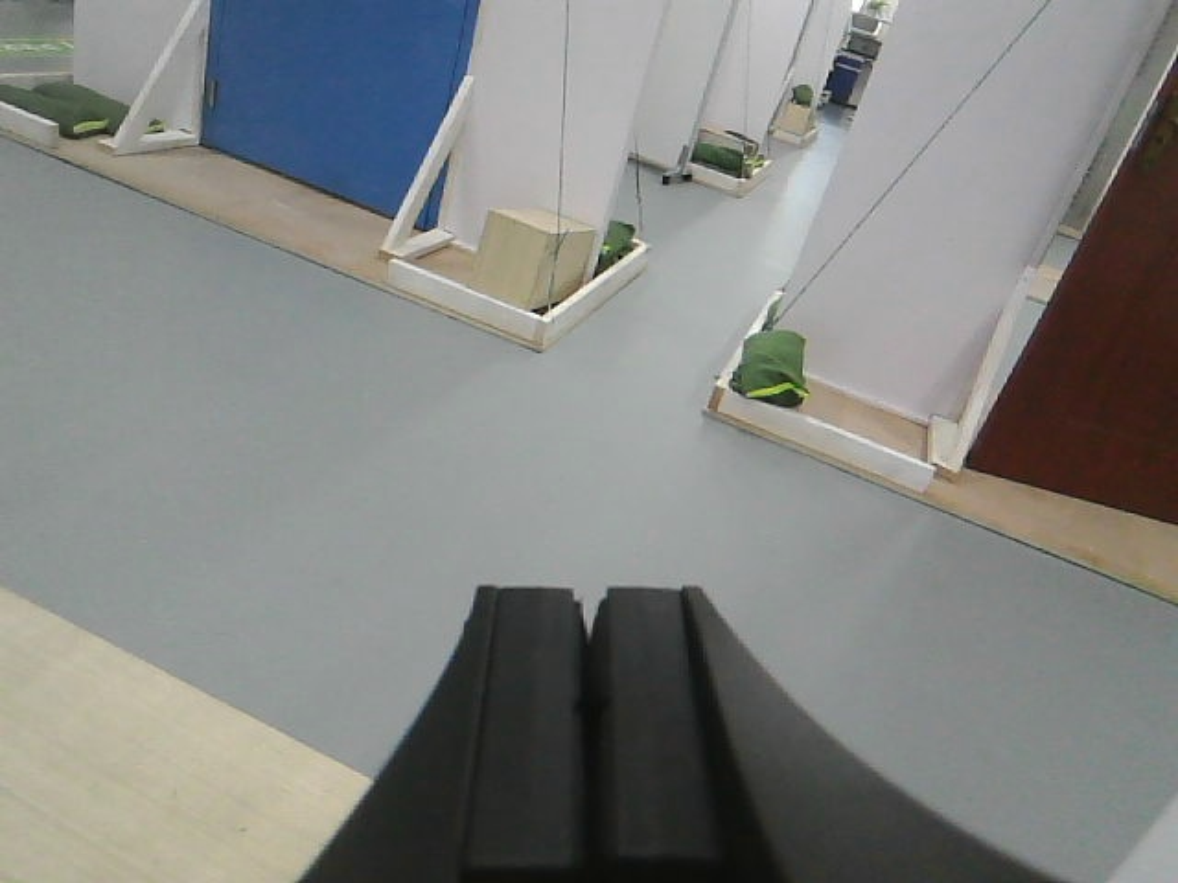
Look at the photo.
Query: need distance the blue panel at column 341, row 83 to the small wooden box at column 536, row 254
Result: 1.08 m
Query: Before I do anything, I need to know how wide the small wooden box at column 536, row 254 is.
Result: 0.31 m
